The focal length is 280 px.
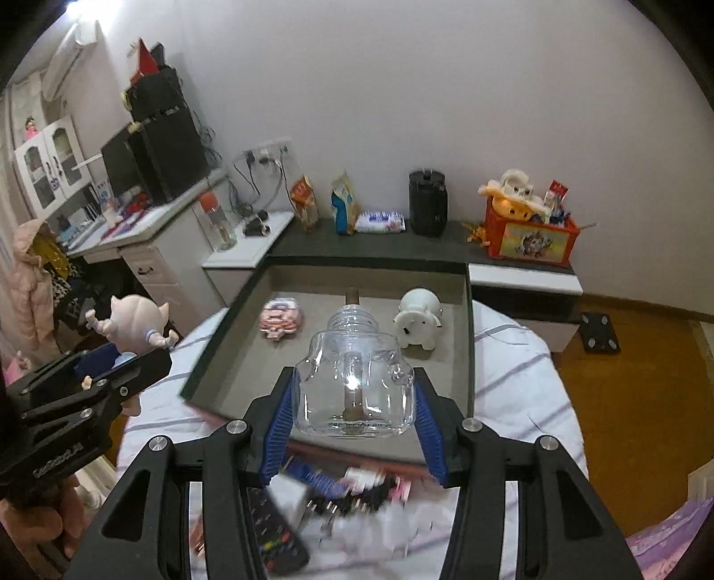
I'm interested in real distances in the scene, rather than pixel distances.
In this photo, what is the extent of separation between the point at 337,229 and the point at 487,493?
105.4 cm

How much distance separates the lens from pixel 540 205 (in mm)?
660

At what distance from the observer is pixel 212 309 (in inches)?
44.75

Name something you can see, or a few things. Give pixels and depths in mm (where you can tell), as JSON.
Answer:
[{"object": "clear plastic bottle", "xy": [354, 383]}, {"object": "doll", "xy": [134, 323], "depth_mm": 124}, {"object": "tray", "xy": [459, 339], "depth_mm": 294}, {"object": "white striped bedsheet", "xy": [513, 383], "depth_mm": 247}]

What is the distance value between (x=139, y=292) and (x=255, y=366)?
1.73m

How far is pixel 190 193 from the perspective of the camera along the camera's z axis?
2.997ft

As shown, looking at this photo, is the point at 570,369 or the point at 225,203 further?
the point at 225,203

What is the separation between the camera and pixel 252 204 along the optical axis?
1.21 m

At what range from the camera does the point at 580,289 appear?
2.278ft

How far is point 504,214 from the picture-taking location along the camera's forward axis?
71.8 centimetres

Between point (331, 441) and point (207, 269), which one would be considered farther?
point (207, 269)

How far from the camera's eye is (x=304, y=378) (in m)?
0.12

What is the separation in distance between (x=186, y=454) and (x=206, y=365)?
241 mm

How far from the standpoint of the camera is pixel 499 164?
0.81 m

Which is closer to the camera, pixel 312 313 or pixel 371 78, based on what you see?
pixel 312 313

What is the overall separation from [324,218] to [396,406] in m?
1.15

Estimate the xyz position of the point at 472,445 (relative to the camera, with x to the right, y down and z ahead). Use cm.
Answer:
(3.4, 4.0, 6.6)

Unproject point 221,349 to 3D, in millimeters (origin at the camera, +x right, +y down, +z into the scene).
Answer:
(-155, 52, 299)
